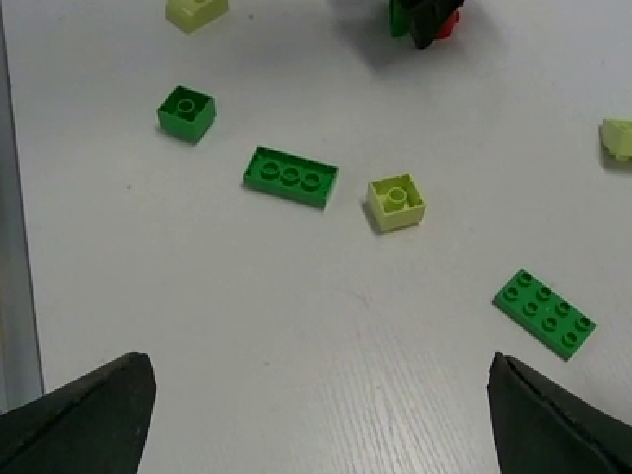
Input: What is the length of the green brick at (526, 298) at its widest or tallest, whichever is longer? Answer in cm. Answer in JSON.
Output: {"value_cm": 6.3}
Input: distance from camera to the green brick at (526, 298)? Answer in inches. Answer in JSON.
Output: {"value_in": 17.1}
